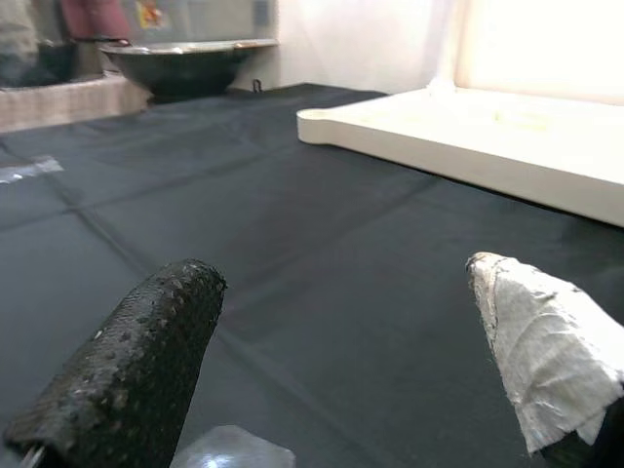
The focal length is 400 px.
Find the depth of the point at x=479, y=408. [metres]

0.18

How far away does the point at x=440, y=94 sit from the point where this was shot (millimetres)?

733

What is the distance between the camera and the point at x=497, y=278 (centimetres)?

8

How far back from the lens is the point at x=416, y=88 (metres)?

0.79

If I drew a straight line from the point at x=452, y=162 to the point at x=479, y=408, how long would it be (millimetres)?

270

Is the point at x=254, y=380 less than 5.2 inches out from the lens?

No

